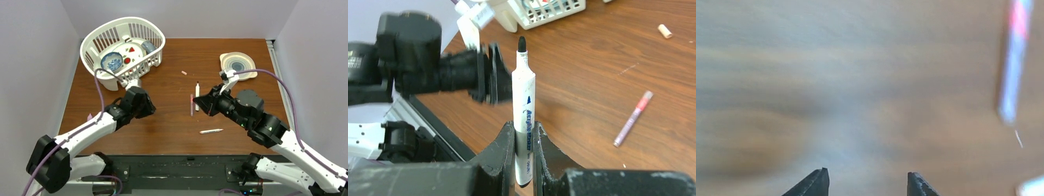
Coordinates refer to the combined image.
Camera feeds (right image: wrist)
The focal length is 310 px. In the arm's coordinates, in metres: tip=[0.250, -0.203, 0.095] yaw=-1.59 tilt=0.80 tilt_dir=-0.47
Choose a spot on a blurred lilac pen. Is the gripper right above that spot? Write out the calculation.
Blurred lilac pen: pixel (1014, 49)
Spot straight below the gripper: (823, 145)
Gap right in the image ≈ 0.177 m
Gap up in the image ≈ 0.077 m
Image right, in the arm's axes = (cos(yaw), sin(yaw)) = (cos(-1.59), sin(-1.59)) = (-0.019, -1.000)
Image up, in the arm's axes = (-sin(yaw), cos(yaw)) = (1.000, -0.019)
Move = gap right × image right + gap up × image up = 0.177 × (-0.019, -1.000) + 0.077 × (1.000, -0.019) = (0.074, -0.178) m
Goal = tip + move = (0.250, -0.203) + (0.074, -0.178) = (0.324, -0.381) m
Length of the move = √(0.074² + (-0.178)²) = 0.193 m
Lined up (within 0.02 m)? 0.193 ≥ 0.02, so no
